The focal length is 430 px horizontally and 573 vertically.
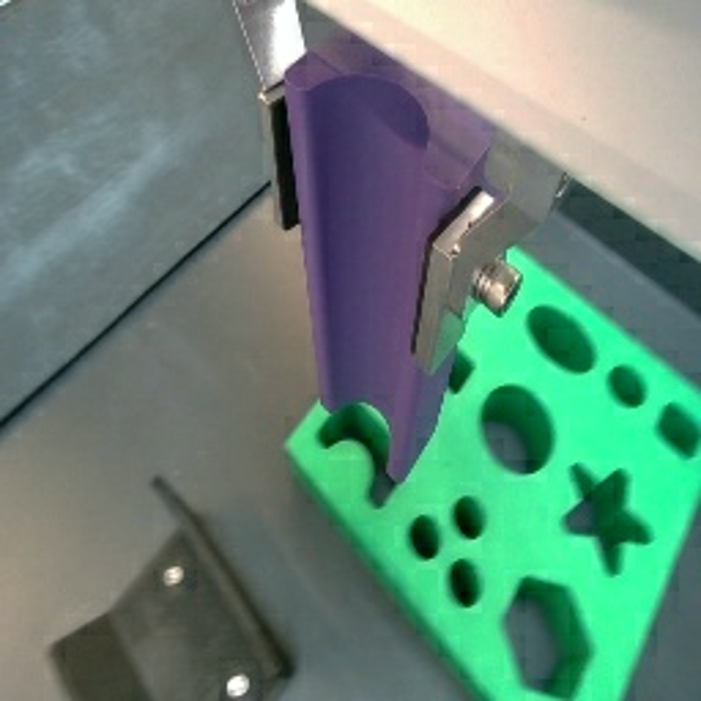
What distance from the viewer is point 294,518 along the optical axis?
0.338 m

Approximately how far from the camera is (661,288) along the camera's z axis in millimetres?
407

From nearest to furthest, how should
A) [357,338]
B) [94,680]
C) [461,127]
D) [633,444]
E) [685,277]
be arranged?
[461,127], [357,338], [94,680], [633,444], [685,277]

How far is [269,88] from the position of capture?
13.0cm

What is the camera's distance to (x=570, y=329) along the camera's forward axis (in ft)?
1.139

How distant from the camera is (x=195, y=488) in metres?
0.349

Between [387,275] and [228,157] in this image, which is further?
[228,157]

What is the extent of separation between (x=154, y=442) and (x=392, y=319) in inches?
10.78

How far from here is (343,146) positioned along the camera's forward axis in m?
0.131

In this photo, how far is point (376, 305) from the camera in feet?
0.565

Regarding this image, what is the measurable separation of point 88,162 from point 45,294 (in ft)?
0.326

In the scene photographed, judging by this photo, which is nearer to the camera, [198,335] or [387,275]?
[387,275]

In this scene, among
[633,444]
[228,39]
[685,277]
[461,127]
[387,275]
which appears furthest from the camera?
[228,39]

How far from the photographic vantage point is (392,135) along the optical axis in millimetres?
123

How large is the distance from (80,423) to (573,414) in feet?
1.329

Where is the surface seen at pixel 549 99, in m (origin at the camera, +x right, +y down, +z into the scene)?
(0.032, -0.029, 0.066)

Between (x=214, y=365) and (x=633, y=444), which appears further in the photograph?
(x=214, y=365)

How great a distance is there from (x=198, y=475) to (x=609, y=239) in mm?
425

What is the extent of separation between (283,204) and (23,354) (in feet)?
1.129

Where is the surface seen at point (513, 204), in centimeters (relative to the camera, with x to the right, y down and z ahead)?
(3.9, -2.5, 9.6)

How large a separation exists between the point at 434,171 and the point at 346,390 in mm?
127

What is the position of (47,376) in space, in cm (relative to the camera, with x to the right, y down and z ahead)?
(-26.8, 1.8, 38.4)

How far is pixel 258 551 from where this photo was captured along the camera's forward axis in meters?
0.329
